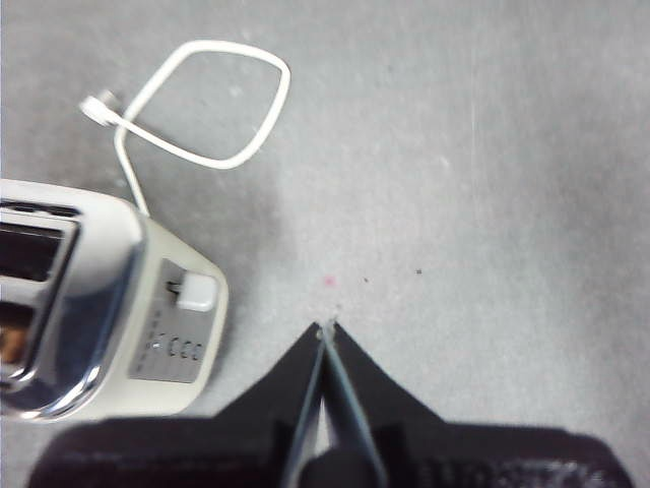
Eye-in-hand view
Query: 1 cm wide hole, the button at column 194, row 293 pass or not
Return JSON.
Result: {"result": false}
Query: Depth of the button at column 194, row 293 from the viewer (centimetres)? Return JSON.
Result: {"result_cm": 31.5}
